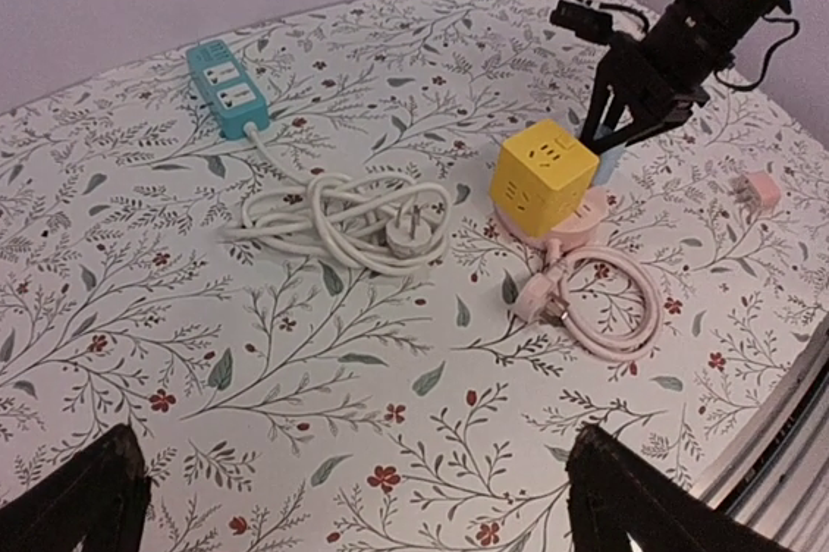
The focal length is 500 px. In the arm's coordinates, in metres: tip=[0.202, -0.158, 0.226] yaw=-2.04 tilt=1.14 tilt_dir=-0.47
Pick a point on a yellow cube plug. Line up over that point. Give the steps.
Yellow cube plug: pixel (543, 175)
Spot straight below the gripper: (352, 528)
Offset right in the image: about 0.136 m
Offset up in the image: about 0.219 m
Image right, in the arm's axes = (cos(yaw), sin(yaw)) = (cos(-2.04), sin(-2.04)) = (-0.452, -0.892)
Image up, in the arm's axes = (-sin(yaw), cos(yaw)) = (0.892, -0.452)
Move = offset right * image right + offset up * image up = 0.136 * (-0.452, -0.892) + 0.219 * (0.892, -0.452) = (0.134, -0.220) m
Goal = tip + move = (0.202, -0.158) + (0.134, -0.220) = (0.336, -0.378) m
Distance to move = sqrt(0.134^2 + (-0.220)^2) = 0.258 m
Already lined up (within 0.02 m)? 0.258 >= 0.02, so no
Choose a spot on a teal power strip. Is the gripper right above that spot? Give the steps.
Teal power strip: pixel (236, 103)
Spot straight below the gripper: (352, 528)
Offset right in the image: about -0.120 m
Offset up in the image: about 0.374 m
Image right, in the arm's axes = (cos(yaw), sin(yaw)) = (cos(-2.04), sin(-2.04)) = (-0.452, -0.892)
Image up, in the arm's axes = (-sin(yaw), cos(yaw)) = (0.892, -0.452)
Move = offset right * image right + offset up * image up = -0.120 * (-0.452, -0.892) + 0.374 * (0.892, -0.452) = (0.388, -0.062) m
Goal = tip + move = (0.202, -0.158) + (0.388, -0.062) = (0.590, -0.220) m
Distance to move = sqrt(0.388^2 + (-0.062)^2) = 0.393 m
Lined up (within 0.02 m)? 0.393 >= 0.02, so no
